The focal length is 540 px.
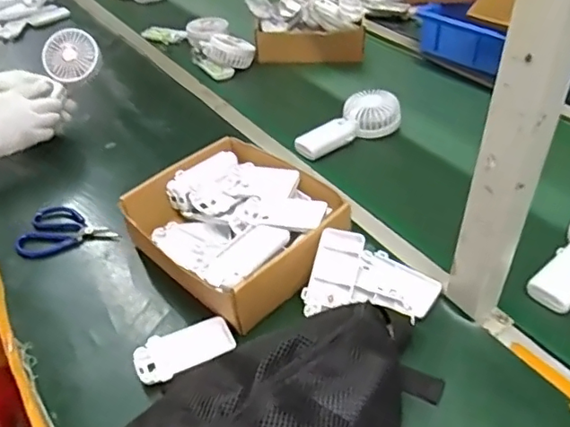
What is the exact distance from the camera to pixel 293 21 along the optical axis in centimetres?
105.1

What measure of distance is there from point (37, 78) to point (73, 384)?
0.533 metres

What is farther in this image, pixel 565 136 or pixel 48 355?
pixel 565 136

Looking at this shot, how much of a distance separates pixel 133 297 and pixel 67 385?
0.111 meters

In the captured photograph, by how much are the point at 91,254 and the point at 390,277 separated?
1.188 ft

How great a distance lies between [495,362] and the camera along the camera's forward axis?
0.519m

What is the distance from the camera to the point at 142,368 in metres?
0.522

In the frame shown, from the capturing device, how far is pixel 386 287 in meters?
0.567

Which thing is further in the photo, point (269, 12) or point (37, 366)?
point (269, 12)

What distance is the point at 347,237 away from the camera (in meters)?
0.557

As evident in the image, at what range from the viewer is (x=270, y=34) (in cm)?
102.2

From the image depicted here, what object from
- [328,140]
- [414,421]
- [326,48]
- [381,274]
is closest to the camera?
[414,421]

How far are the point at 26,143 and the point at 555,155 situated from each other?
2.658ft

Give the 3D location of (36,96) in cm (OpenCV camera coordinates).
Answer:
(-37.1, -17.5, 80.4)

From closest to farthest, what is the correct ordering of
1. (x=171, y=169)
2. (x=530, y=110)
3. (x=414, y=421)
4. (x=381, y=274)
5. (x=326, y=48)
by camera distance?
1. (x=530, y=110)
2. (x=414, y=421)
3. (x=381, y=274)
4. (x=171, y=169)
5. (x=326, y=48)

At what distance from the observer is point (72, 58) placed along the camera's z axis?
2.765 feet

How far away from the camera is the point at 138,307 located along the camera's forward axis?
0.580 meters

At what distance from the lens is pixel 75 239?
2.241 feet

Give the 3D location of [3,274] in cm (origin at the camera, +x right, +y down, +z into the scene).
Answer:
(-35.2, 7.6, 67.0)

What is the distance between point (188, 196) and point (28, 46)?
0.835m

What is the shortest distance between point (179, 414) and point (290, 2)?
87.4 cm

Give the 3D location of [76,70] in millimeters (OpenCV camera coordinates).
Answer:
(-327, -225, 846)

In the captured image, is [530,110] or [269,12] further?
[269,12]
